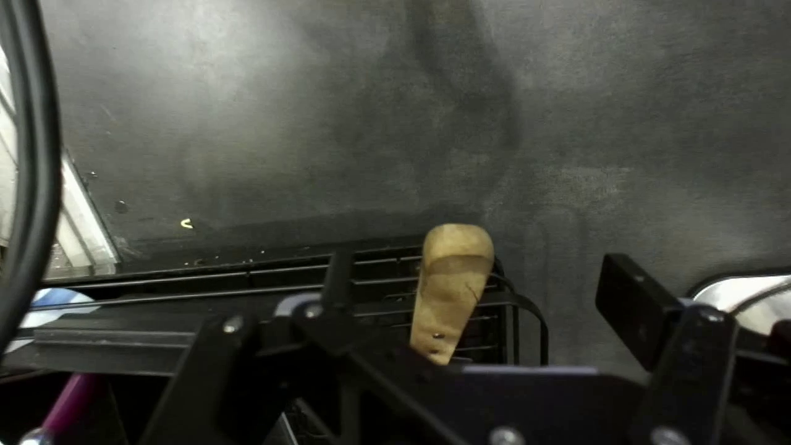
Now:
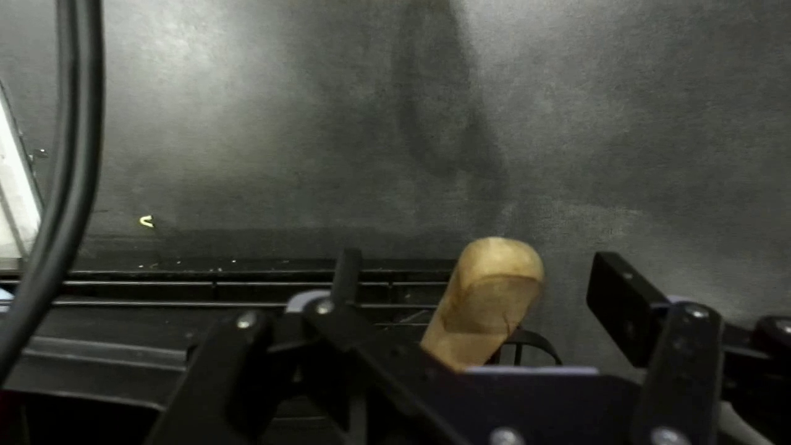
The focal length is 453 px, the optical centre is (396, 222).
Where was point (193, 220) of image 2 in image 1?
[225, 218]
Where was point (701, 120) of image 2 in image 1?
[683, 74]
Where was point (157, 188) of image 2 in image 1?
[191, 194]
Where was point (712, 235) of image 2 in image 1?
[707, 183]
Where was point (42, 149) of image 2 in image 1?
[92, 172]
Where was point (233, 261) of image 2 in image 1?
[262, 251]
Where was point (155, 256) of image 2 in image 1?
[198, 252]
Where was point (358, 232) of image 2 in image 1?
[368, 215]
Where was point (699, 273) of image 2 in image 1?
[698, 220]
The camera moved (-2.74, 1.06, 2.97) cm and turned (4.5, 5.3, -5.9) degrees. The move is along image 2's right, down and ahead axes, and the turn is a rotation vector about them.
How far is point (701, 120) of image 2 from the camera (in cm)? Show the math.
Same point in image 1: (683, 74)
Lens distortion: small
With the camera's turn undone = (683, 74) rotated by (-4.5, -5.3, 5.9) degrees = (633, 145)
Parallax in x = 633 - 701 = -68 px
Pixels from centre = 633 - 396 = 237 px
Depth = (focal length * move right - pixels from centre * move ahead) / parallax = (453 * (-2.74) - 237 * 2.97) / (-68) = (-1241.22 - 703.89) / (-68) = -1945.11 / (-68) = 28.6 cm
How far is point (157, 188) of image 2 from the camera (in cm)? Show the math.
Same point in image 1: (191, 194)
Lens distortion: small
With the camera's turn undone = (191, 194) rotated by (-4.5, -5.3, 5.9) degrees = (141, 205)
Parallax in y = 205 - 188 = 17 px
Pixels from centre = 205 - 222 = -17 px
Depth = (focal length * move down - pixels from centre * move ahead) / parallax = (453 * 1.06 - (-17) * 2.97) / 17 = (480.18 - (-50.49)) / 17 = 530.67 / 17 = 31.2 cm
